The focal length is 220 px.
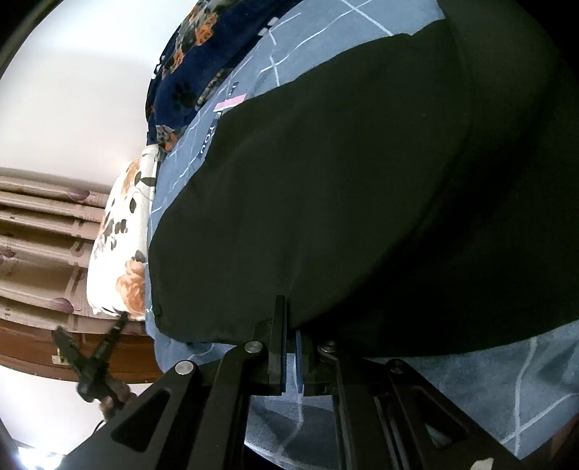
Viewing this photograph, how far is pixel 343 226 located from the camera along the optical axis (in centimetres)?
10.4

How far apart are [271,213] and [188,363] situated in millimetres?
107

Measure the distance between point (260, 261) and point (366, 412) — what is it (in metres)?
0.119

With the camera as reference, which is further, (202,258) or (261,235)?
(202,258)

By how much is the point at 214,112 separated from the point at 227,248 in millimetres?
287

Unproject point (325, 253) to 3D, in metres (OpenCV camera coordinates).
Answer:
(0.019, 0.004, 0.110)

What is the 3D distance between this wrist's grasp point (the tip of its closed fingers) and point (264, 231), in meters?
0.055

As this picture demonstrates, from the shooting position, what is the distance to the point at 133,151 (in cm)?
69.7

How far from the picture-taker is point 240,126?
18.7 centimetres

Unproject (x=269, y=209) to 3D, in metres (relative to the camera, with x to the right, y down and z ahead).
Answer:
(-0.013, -0.025, 0.150)

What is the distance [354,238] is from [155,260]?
1.085 feet

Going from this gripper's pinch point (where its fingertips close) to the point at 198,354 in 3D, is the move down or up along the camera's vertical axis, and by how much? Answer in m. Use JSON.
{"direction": "down", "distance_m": 0.086}

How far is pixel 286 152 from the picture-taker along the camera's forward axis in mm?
140

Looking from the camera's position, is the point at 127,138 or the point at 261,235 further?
the point at 127,138

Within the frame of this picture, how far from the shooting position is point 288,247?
0.436ft

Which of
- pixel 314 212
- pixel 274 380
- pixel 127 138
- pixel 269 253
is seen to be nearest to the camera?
pixel 274 380

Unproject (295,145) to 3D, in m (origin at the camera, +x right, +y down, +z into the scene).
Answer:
(0.005, -0.065, 0.134)

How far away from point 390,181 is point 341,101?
60 mm

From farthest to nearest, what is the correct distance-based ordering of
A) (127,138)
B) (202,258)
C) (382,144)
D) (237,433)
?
(127,138)
(202,258)
(382,144)
(237,433)

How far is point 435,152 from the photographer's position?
0.072 m

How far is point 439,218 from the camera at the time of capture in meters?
0.075

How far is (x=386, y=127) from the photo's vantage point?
0.297 ft

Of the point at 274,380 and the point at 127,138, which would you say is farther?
the point at 127,138

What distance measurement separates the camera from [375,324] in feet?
0.319

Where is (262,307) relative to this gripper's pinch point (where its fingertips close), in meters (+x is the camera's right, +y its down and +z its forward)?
(-0.018, 0.004, 0.014)

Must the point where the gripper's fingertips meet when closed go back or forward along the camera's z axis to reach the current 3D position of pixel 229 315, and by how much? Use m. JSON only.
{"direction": "forward", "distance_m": 0.040}

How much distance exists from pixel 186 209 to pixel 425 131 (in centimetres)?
25.2
